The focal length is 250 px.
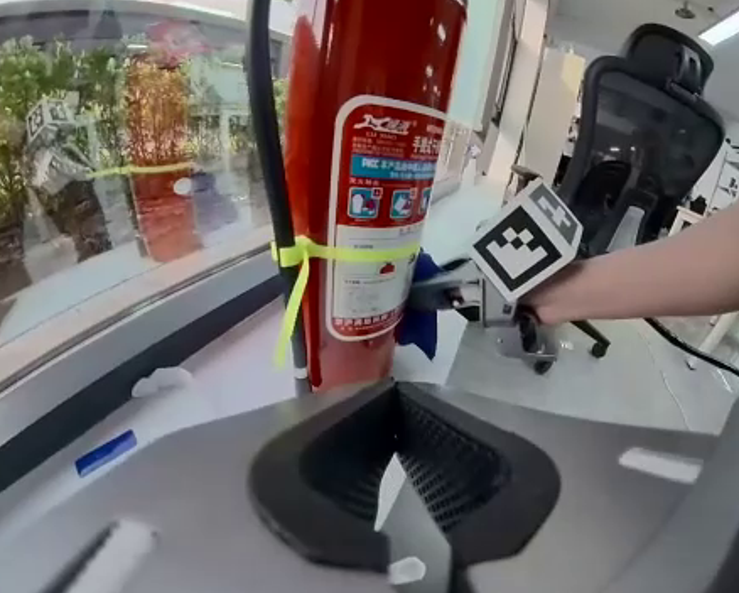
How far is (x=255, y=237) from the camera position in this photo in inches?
18.37

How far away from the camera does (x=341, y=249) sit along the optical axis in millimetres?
175

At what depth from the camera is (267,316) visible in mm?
385

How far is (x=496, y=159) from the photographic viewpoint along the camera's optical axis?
224.5cm

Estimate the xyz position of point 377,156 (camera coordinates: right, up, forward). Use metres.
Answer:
(0.004, 0.084, 0.138)

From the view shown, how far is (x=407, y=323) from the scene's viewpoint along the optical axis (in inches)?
12.13

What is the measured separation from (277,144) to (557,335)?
1283 millimetres

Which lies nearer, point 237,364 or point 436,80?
point 436,80

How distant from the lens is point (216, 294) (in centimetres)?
33.6

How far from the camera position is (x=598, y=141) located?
46.0 cm

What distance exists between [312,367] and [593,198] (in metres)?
0.879

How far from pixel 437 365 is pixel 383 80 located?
0.343 metres

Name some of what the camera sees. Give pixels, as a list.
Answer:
- yellow tie [336, 254]

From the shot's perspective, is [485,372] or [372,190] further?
[485,372]

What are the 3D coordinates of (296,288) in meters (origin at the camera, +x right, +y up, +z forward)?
(-0.052, 0.005, 0.177)

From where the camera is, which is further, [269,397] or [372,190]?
[269,397]

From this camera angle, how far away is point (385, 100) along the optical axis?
11.8 cm

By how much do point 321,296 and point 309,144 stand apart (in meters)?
0.113
